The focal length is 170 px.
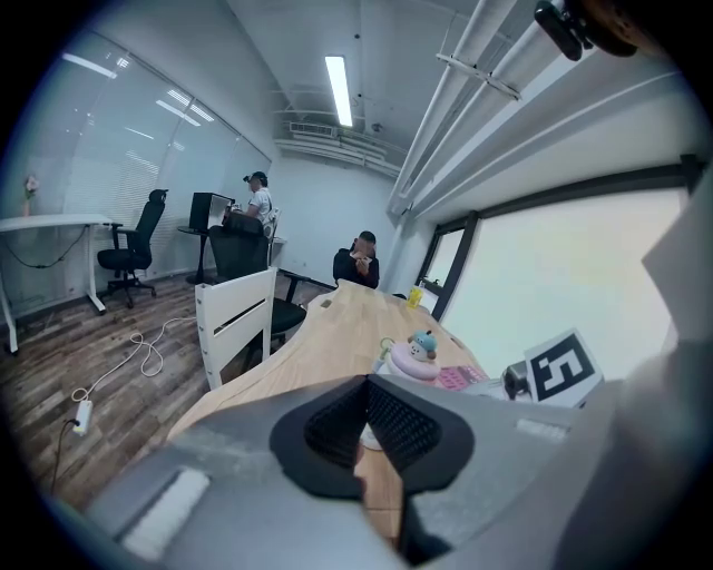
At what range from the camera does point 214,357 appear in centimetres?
31.2

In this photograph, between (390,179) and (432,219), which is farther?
(390,179)

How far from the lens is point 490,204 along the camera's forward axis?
1.12 metres

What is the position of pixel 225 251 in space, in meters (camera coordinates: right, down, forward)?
(-0.986, -0.283, 1.014)

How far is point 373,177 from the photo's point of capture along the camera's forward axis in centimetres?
313.0

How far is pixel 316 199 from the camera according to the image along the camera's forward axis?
10.657ft

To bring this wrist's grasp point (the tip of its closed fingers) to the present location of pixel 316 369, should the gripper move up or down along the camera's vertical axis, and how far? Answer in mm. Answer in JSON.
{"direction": "down", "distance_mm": 121}

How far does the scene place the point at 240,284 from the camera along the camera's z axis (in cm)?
39.6

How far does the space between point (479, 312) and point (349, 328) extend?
42.75 inches

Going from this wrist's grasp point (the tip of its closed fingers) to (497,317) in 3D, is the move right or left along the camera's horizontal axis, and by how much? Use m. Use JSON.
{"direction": "right", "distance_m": 0.895}

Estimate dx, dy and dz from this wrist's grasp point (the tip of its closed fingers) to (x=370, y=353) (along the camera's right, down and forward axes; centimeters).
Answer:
(1.9, 13.2, 36.0)

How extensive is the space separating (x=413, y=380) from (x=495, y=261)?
136.1 cm

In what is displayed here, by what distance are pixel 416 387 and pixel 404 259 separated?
260.3cm

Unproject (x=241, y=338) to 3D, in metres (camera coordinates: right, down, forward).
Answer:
(-0.369, 0.152, 0.442)

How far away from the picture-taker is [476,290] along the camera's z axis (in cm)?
122.4

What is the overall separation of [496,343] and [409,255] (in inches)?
68.74

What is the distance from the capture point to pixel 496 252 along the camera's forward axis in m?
1.08

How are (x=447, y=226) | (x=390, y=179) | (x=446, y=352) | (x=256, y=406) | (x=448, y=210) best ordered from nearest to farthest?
(x=256, y=406) → (x=446, y=352) → (x=448, y=210) → (x=447, y=226) → (x=390, y=179)

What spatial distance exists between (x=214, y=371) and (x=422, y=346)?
0.47m

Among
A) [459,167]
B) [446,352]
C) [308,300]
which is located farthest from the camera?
[308,300]

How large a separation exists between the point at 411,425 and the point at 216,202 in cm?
264.1

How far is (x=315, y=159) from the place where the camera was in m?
3.08

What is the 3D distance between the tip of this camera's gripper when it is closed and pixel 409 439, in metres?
0.05

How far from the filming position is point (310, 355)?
1.236 ft

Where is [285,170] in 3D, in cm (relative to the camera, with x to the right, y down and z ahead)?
(-168.7, -266.9, 311.7)

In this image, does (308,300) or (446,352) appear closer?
(446,352)

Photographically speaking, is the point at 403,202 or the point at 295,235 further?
the point at 295,235
